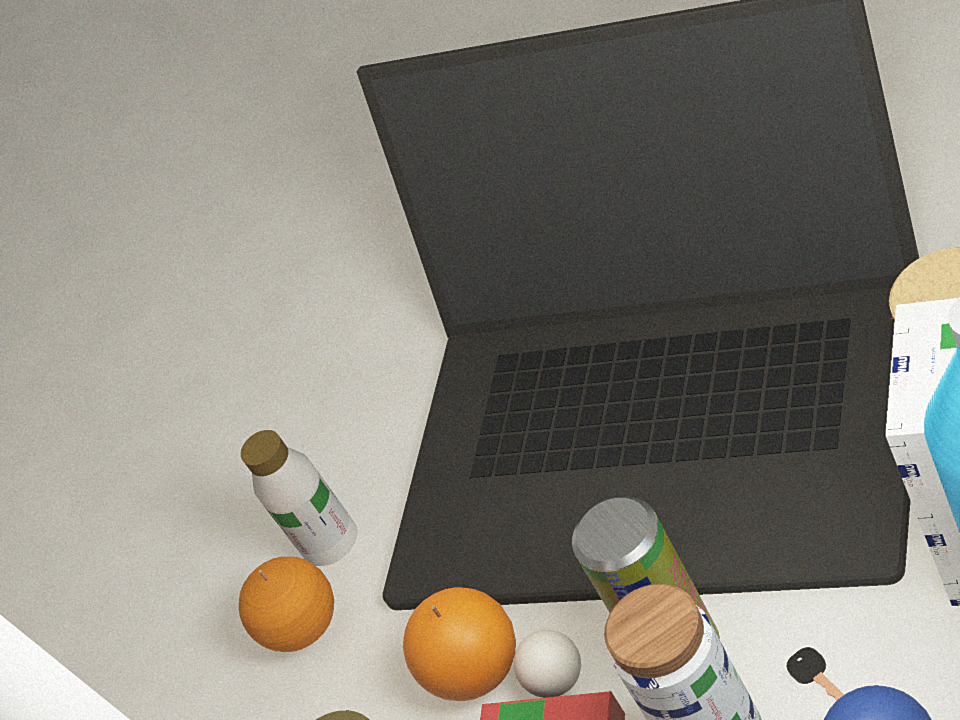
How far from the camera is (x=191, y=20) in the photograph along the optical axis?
1.970 m

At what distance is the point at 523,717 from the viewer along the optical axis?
1.260 meters

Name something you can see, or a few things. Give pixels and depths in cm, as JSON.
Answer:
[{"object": "ball", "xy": [547, 663], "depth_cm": 126.8}, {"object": "bottle", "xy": [298, 499], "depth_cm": 139.4}]

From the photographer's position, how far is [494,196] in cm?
145.3

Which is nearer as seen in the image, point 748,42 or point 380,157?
point 748,42

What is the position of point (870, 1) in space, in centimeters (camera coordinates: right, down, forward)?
(30.9, -28.4, 161.2)

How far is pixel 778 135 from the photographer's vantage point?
1.361m

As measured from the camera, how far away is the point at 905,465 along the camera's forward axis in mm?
1129

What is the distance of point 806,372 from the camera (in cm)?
137.4

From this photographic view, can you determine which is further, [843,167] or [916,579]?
[843,167]

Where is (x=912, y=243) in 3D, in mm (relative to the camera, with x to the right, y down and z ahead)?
(292, -79, 1373)

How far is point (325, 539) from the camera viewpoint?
1.426m

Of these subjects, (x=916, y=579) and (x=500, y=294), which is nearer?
(x=916, y=579)

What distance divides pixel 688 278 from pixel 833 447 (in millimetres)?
183

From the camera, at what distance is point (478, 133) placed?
1430mm

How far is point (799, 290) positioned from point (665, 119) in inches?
6.10

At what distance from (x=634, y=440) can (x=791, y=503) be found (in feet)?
0.432

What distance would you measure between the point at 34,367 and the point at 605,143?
1.899 ft
